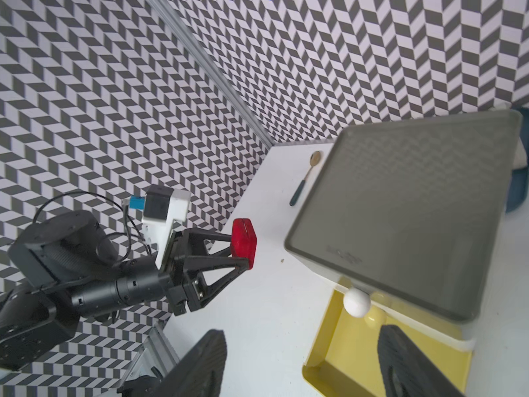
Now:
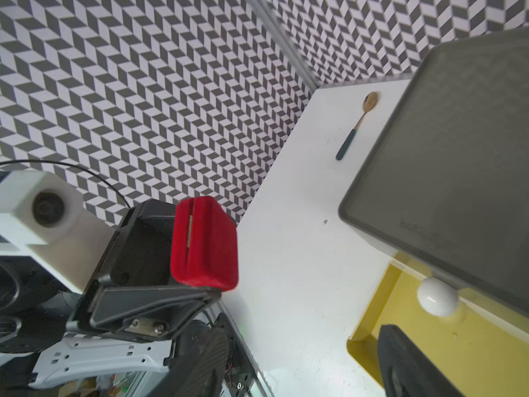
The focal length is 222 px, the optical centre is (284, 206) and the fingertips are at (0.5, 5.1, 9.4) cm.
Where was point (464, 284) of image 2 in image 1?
[373, 289]
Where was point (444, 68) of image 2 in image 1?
[352, 141]
